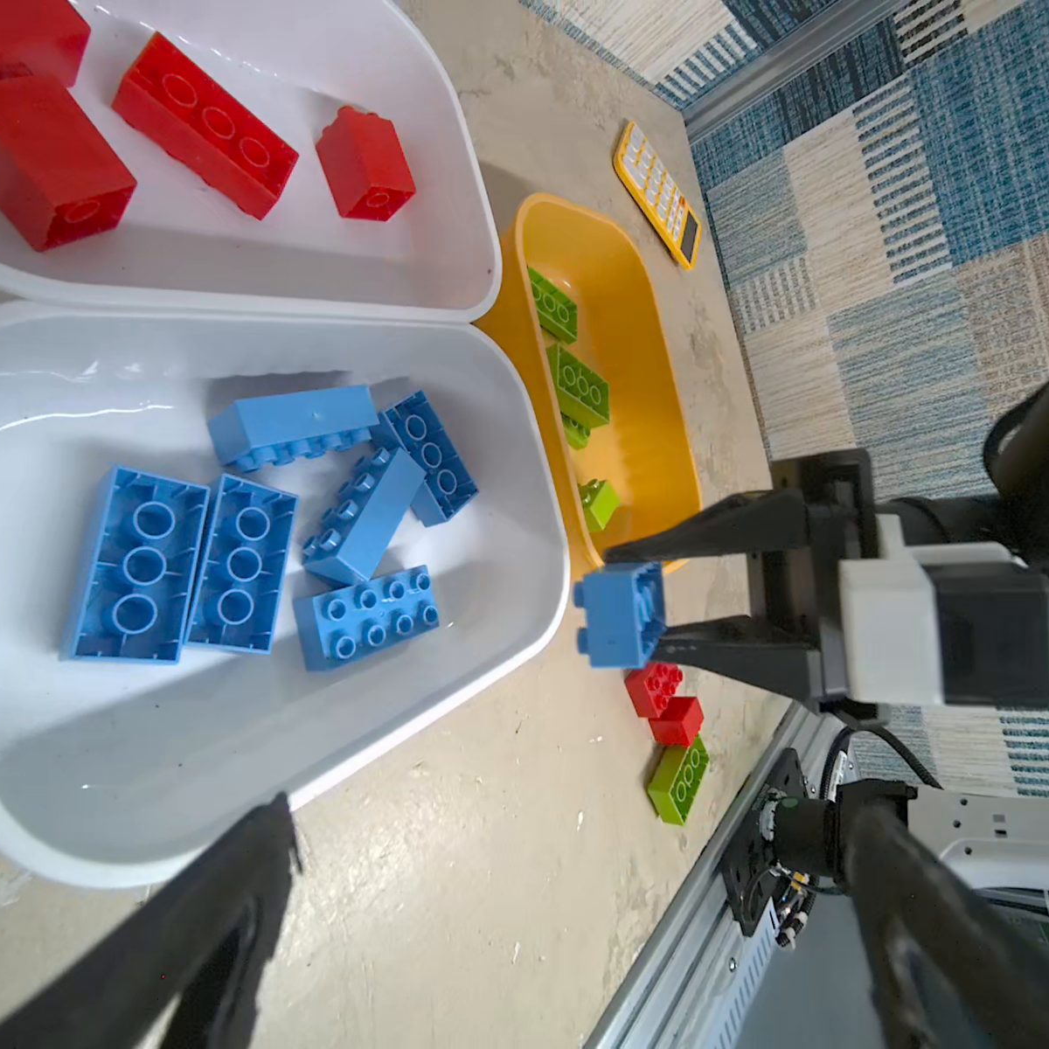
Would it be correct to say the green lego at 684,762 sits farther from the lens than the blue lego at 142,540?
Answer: Yes.
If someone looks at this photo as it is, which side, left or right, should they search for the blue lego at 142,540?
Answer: Left.
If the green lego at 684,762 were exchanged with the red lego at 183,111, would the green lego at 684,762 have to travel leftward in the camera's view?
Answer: Yes.
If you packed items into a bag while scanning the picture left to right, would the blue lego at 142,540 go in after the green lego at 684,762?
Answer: No.
